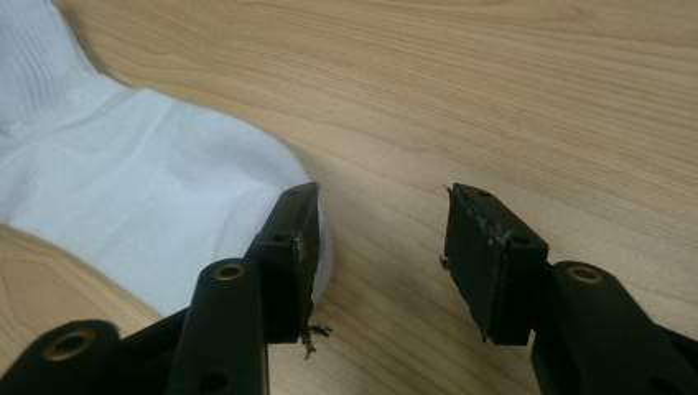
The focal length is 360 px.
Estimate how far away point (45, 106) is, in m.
0.196
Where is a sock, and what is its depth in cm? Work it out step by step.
Location: (144, 180)
Opposite edges: (60, 246), (154, 91)
Size in the image = √((154 − 60)² + (246 − 91)²) = 181 px
Actual size ≈ 8.7 cm
Depth = focal length × actual size / size in the image = 360 × 8.7 / 181 = 17.3 cm
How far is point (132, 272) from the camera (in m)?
0.148
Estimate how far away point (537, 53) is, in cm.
15.8
